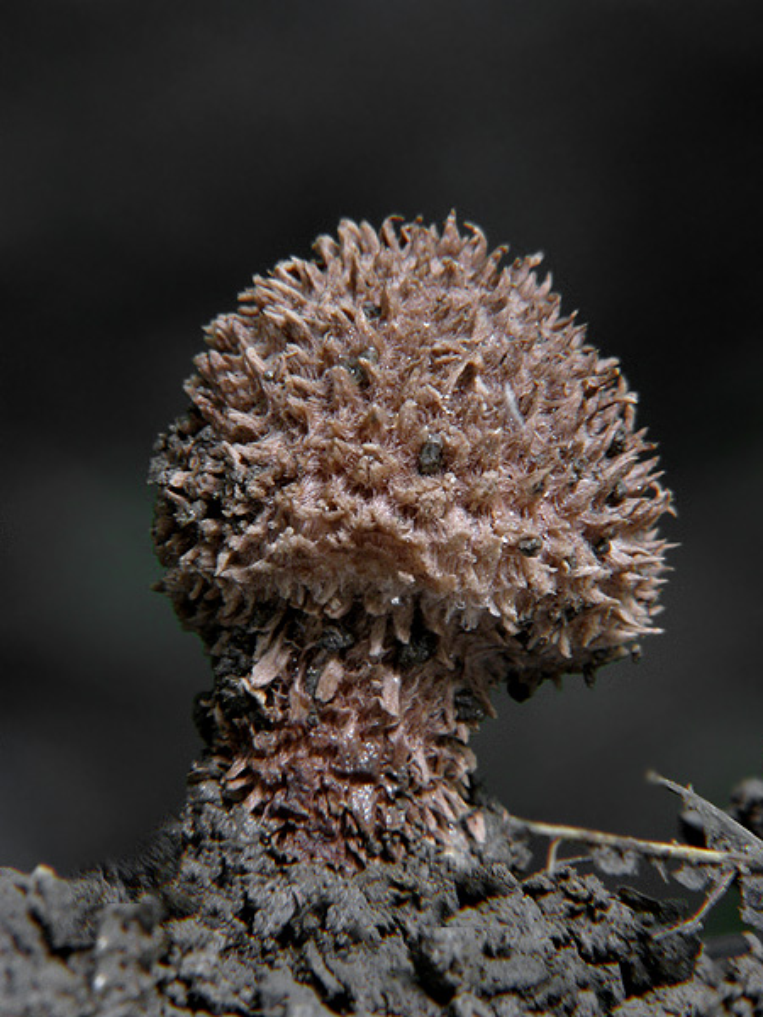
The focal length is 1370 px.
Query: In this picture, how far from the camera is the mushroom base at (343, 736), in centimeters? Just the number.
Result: 7.4
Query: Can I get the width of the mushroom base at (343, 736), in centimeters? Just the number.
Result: 1.4
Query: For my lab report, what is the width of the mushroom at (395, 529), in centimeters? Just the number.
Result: 2.8
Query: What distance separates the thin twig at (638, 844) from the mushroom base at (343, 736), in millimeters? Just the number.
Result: 19
